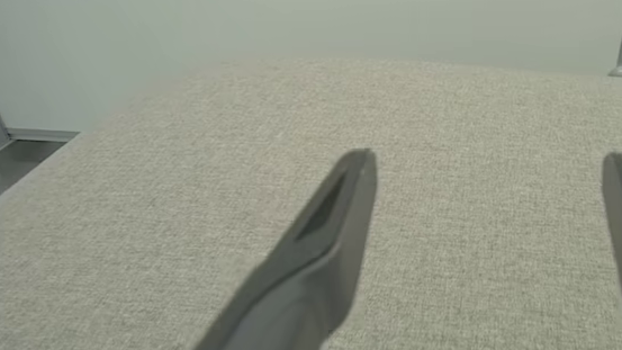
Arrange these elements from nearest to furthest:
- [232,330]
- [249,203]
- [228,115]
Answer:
[232,330], [249,203], [228,115]

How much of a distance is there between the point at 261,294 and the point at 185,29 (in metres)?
0.81

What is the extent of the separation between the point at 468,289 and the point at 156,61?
74.5 cm

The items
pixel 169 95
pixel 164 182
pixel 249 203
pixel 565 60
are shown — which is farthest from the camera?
pixel 565 60

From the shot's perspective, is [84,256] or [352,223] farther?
[84,256]

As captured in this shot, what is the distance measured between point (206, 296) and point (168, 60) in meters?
0.67

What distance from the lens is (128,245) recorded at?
305 mm

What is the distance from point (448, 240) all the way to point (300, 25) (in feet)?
1.92

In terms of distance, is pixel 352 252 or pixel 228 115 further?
pixel 228 115

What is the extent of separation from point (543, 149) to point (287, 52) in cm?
55.7

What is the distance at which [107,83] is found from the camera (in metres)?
0.94

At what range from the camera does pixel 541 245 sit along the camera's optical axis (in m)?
0.25

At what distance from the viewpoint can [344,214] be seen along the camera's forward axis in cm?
9.1

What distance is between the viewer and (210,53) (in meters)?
0.85

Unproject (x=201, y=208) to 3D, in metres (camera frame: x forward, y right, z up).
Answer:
(0.320, -0.055, -0.017)

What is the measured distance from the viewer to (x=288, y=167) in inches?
13.29

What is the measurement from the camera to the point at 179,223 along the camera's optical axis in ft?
1.02

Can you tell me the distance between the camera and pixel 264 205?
0.31 m

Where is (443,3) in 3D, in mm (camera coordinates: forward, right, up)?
(708, 172, 229)

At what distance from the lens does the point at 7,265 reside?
31.5cm

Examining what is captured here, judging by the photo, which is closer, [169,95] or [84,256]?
[84,256]

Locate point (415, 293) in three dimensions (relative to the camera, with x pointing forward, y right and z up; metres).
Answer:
(0.243, 0.046, -0.052)

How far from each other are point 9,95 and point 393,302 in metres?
0.93
